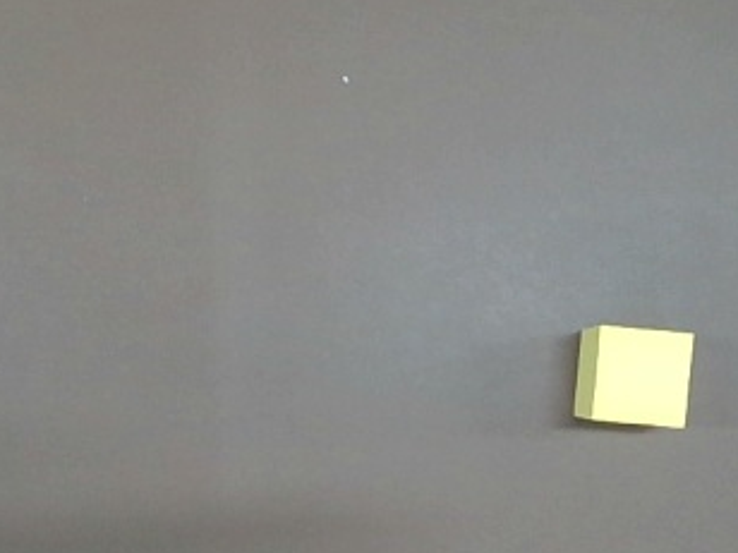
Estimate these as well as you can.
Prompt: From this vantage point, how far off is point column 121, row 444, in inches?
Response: 26

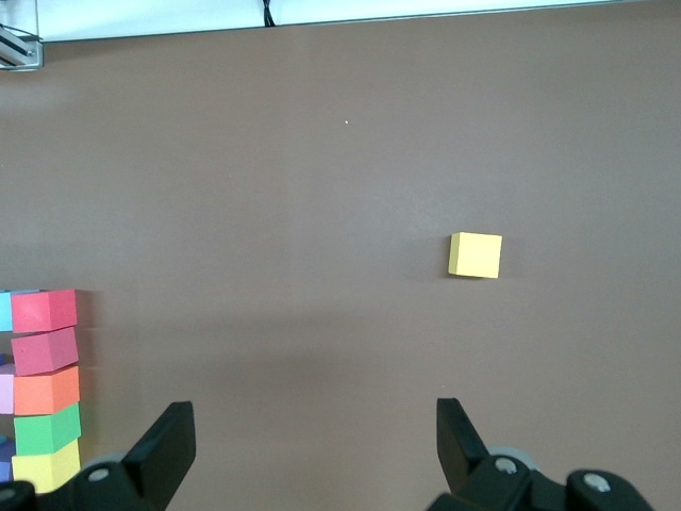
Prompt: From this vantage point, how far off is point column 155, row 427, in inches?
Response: 5

